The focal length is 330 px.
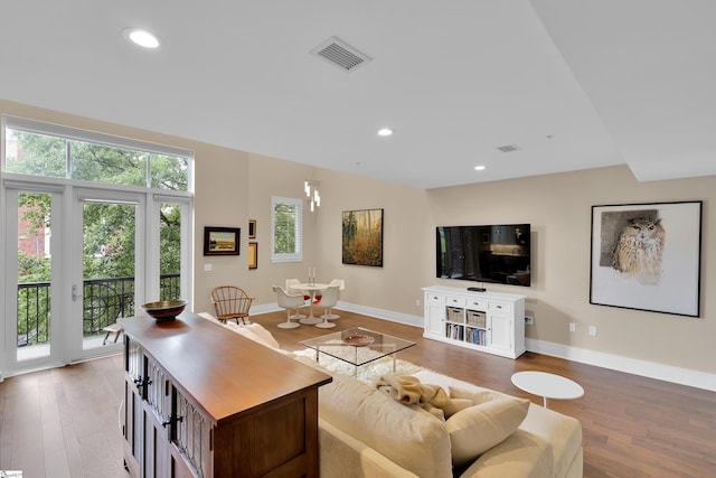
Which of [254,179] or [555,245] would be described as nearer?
[555,245]

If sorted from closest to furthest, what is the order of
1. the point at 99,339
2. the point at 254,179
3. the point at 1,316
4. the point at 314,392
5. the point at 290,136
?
the point at 314,392, the point at 290,136, the point at 1,316, the point at 99,339, the point at 254,179

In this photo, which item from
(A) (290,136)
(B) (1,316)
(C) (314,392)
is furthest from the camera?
(B) (1,316)

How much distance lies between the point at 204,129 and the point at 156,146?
2.69m

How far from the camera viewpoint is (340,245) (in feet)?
24.5

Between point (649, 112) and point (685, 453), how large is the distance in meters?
2.58

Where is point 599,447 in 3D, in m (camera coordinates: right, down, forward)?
(1.88, 1.63, 2.58)

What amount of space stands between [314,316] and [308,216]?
7.89ft

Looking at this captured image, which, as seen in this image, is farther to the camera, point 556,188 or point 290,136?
point 556,188

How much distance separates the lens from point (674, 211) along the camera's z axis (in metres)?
3.74

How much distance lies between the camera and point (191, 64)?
181 cm

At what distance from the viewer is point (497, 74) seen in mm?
1888

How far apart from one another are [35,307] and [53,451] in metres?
2.26

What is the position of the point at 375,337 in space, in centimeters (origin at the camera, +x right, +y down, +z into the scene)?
(21, 122, 407)

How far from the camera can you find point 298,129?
113 inches

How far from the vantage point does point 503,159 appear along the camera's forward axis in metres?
3.82

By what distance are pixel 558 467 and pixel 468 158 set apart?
2.99m

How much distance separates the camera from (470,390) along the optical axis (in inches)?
81.4

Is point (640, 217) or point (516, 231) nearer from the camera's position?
point (640, 217)

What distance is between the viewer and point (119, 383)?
3662 millimetres

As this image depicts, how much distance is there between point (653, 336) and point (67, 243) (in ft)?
23.5

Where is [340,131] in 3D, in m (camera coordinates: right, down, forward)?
(-0.15, -0.96, 2.94)

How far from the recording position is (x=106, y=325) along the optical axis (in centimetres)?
447
